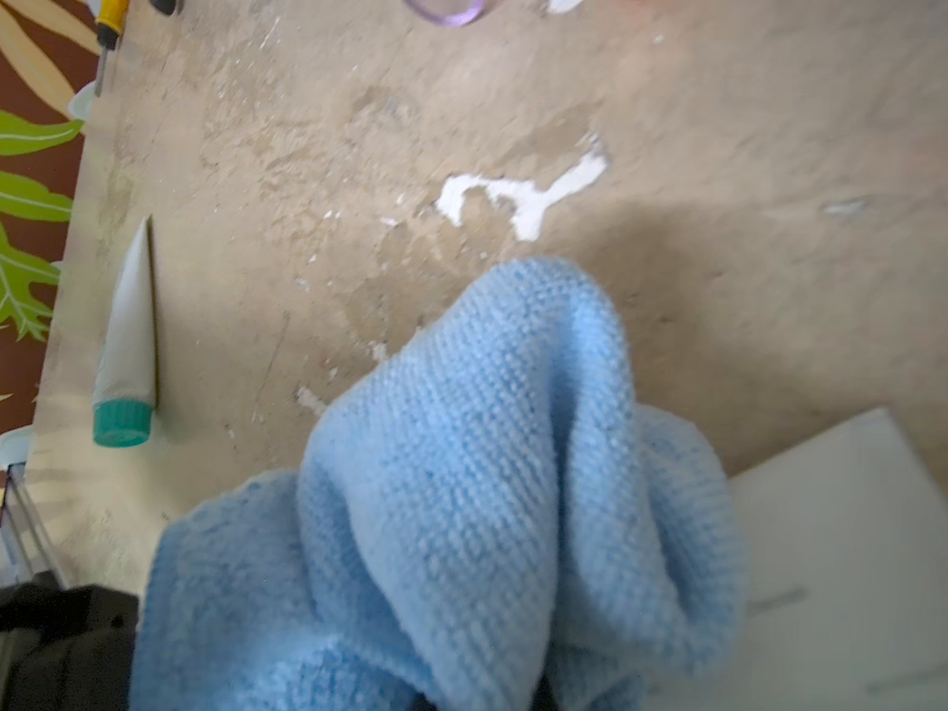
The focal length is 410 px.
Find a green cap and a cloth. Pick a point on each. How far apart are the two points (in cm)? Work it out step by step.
Green cap: pixel (120, 423), depth ≈ 24.6 cm
Cloth: pixel (466, 472), depth ≈ 6.9 cm
Difference in the image plane ≈ 21.4 cm
Depth difference = 24.6 - 6.9 = 17.7 cm
Total distance = √(difference in the image plane² + depth difference²) = √(21.4² + 17.7²) = 27.8 cm
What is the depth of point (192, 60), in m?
0.295
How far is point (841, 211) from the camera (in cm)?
8.8
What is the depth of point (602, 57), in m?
0.122
